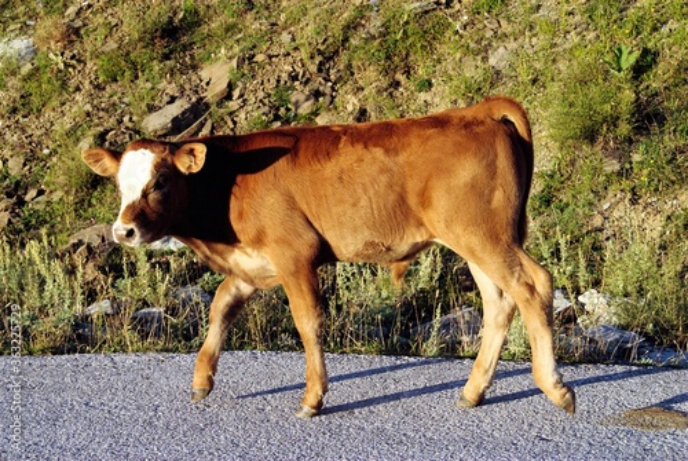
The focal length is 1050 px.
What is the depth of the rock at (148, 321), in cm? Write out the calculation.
Endpoints: (132, 317), (163, 317)
Real size ≈ 30.0 cm
Size in the image = 163 - 132 = 31 px
Distance from the camera = focal length * real size / size in the image = 1050 * 30.0 / 31 = 1016.1 cm
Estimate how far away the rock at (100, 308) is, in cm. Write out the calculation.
Endpoints: (84, 309), (117, 307)
Real size ≈ 32.9 cm
Size in the image = sqrt((117 - 84)^2 + (309 - 307)^2) = 33 px
Distance from the camera = focal length * real size / size in the image = 1050 * 32.9 / 33 = 1046.8 cm
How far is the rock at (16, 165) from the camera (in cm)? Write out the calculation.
Endpoints: (15, 155), (15, 175)
Real size ≈ 30.2 cm
Size in the image = 175 - 155 = 20 px
Distance from the camera = focal length * real size / size in the image = 1050 * 30.2 / 20 = 1585.5 cm
